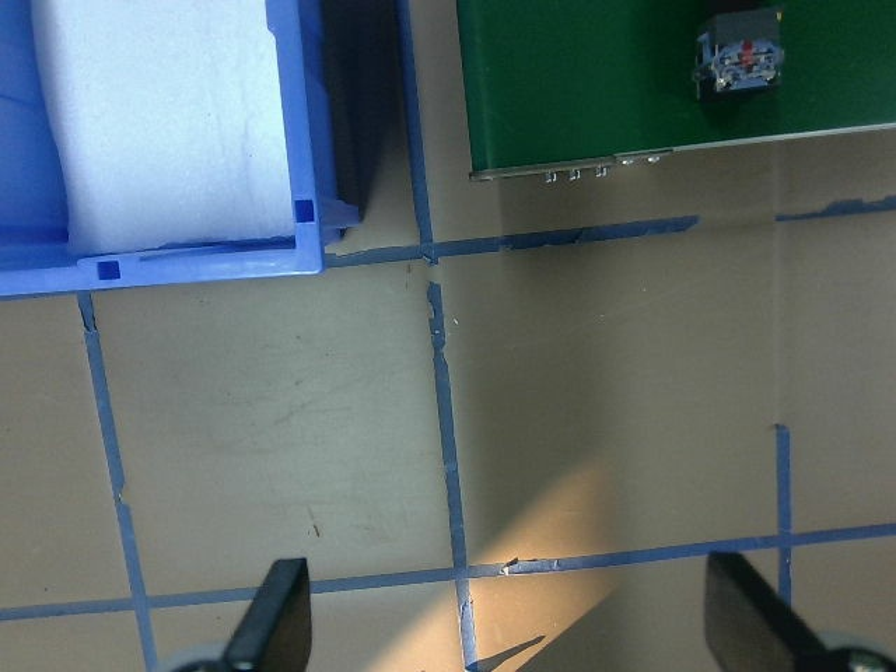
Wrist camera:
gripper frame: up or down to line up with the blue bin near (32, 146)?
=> up
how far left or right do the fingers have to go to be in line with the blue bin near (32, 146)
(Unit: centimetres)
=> left: 26.5 centimetres
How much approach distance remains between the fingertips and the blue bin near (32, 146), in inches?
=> about 9.6 inches
